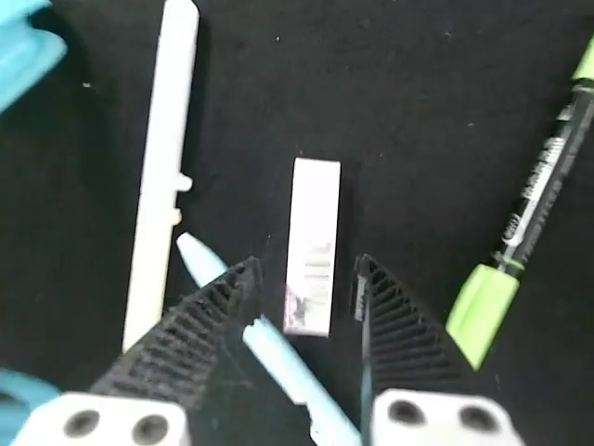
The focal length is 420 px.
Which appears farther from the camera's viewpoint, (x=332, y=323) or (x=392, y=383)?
(x=332, y=323)

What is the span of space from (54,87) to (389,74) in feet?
0.429

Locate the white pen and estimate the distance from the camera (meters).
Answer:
(162, 177), 0.158 meters

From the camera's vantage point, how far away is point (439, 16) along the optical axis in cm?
15.8

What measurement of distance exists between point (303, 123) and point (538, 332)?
12.0 cm

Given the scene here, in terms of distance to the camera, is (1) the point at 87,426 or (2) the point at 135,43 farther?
(2) the point at 135,43

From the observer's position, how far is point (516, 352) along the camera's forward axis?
0.161 metres

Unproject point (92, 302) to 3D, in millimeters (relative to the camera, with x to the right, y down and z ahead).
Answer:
(-80, 34, 169)

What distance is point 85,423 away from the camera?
7.6 centimetres

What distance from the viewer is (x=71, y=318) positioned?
170mm

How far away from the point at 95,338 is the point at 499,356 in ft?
0.520

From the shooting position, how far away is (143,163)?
6.52 inches

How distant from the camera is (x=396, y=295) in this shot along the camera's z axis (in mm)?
113

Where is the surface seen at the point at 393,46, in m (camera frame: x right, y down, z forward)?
(0.039, -0.064, 0.160)

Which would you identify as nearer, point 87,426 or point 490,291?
point 87,426

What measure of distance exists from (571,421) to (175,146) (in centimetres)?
18.4

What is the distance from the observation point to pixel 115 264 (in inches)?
6.62

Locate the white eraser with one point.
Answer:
(313,233)

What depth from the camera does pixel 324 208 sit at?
0.155 metres
